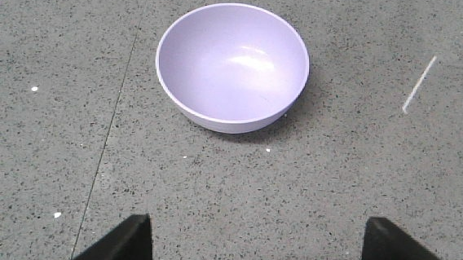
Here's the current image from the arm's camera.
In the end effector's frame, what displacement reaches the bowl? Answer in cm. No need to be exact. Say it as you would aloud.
left by two centimetres / up by zero centimetres / forward by thirty centimetres
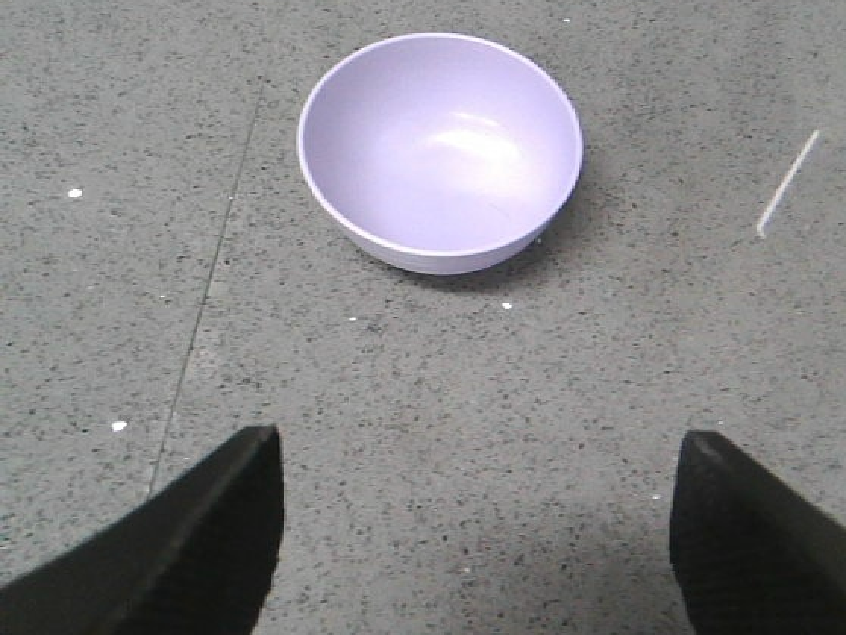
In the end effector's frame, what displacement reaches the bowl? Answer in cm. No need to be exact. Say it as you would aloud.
left by two centimetres / up by zero centimetres / forward by thirty centimetres
